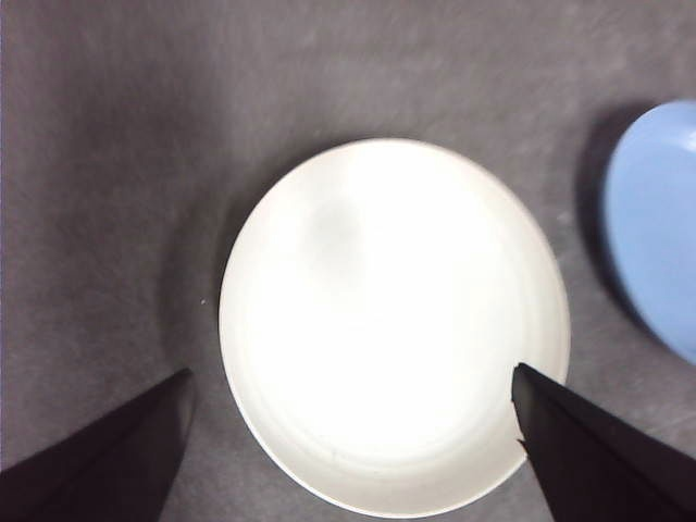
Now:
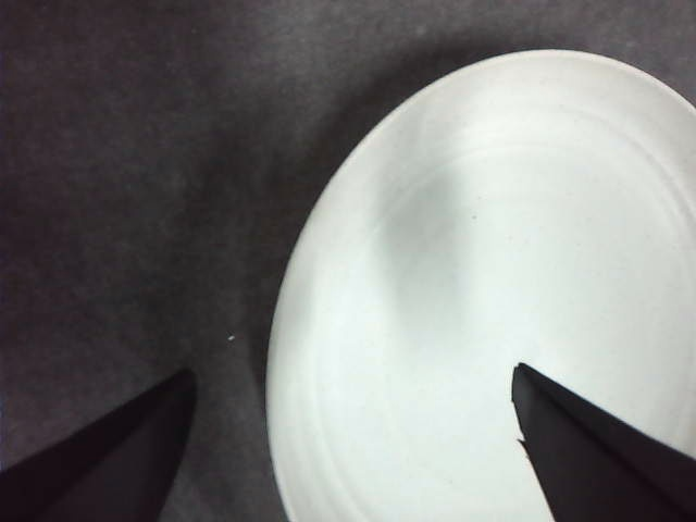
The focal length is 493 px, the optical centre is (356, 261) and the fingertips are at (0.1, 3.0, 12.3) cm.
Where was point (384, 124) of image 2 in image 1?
[298, 169]
